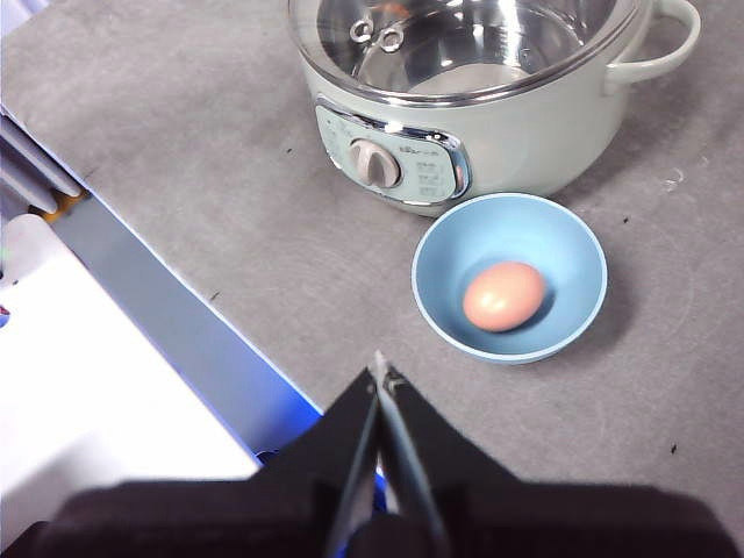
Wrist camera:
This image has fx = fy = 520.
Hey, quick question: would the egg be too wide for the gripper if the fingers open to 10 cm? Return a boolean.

False

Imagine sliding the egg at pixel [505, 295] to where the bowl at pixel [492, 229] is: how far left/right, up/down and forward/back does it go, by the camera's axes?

Left by 0.1 cm, up by 4.6 cm, forward by 3.4 cm

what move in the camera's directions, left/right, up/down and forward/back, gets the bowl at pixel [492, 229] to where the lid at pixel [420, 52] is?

Left by 4.5 cm, up by 16.1 cm, forward by 8.3 cm

